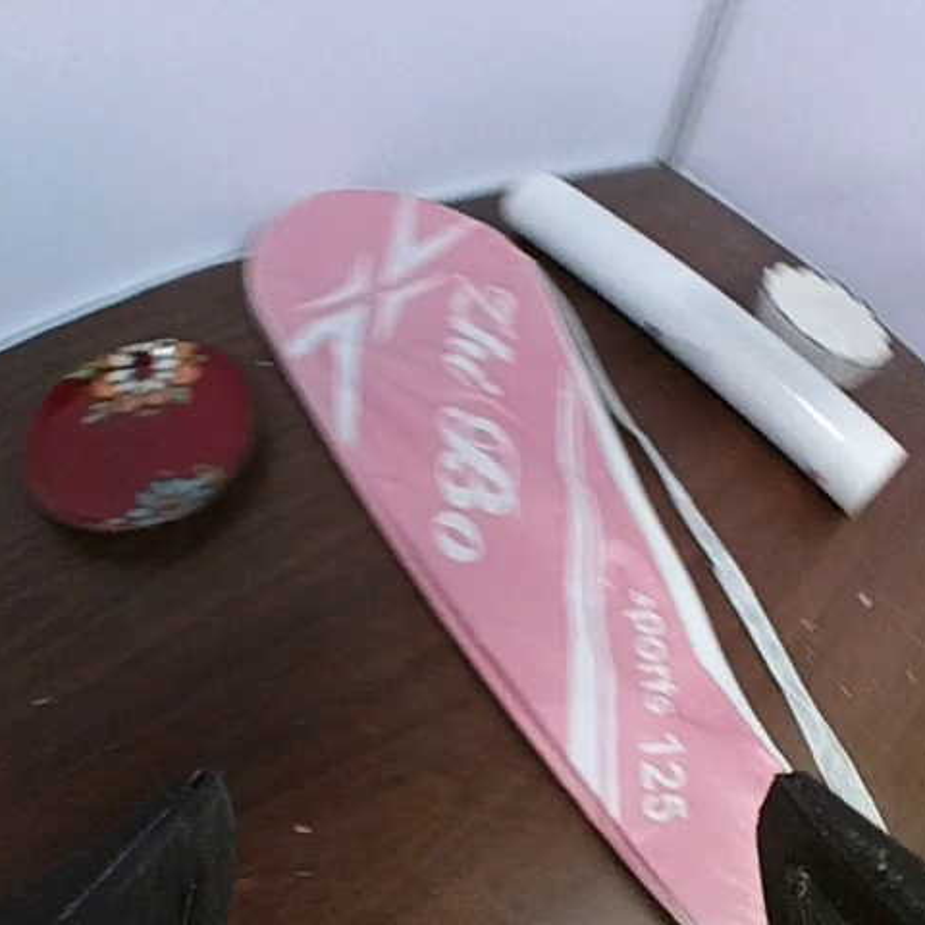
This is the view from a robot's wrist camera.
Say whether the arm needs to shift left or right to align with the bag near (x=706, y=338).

right

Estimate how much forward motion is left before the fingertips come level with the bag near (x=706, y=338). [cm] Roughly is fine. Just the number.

41

